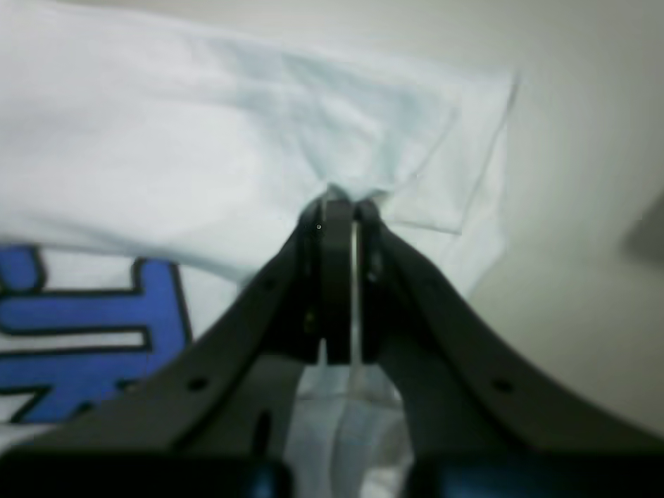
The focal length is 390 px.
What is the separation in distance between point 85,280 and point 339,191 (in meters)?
0.106

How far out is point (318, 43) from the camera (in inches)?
6.05

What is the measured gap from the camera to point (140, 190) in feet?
0.518

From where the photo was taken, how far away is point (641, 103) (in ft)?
0.564

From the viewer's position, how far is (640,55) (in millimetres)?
169

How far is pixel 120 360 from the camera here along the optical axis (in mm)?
167

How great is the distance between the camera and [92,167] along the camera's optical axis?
6.12 inches

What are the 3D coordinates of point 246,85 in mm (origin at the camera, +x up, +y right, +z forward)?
(65, -33, 157)

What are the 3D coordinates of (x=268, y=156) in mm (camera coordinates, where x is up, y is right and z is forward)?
(38, -25, 163)

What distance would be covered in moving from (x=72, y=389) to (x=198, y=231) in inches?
3.23

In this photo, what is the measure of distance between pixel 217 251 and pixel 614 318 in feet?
0.647

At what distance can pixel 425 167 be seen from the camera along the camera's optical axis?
0.503 feet

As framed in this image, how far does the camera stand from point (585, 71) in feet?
0.547

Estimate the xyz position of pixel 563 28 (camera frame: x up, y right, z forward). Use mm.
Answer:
(100, 104, 163)

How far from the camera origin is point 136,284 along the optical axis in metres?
0.164

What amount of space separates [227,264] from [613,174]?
0.609 feet

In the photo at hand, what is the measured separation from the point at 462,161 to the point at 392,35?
0.059m
